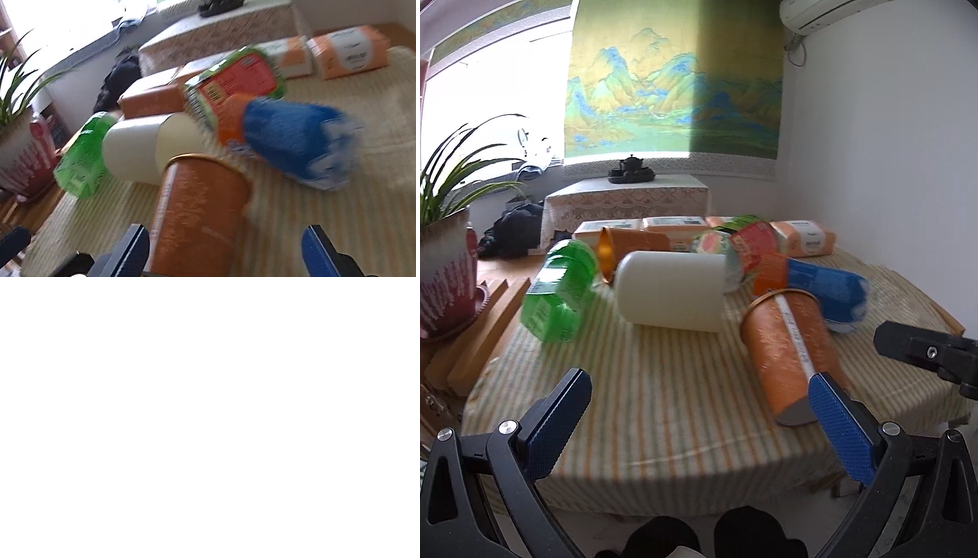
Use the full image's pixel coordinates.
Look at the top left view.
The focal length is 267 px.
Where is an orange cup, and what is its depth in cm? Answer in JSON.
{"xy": [196, 225], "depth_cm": 16.3}
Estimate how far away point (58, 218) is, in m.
0.311
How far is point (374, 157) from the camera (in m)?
0.223
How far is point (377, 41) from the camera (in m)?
0.310
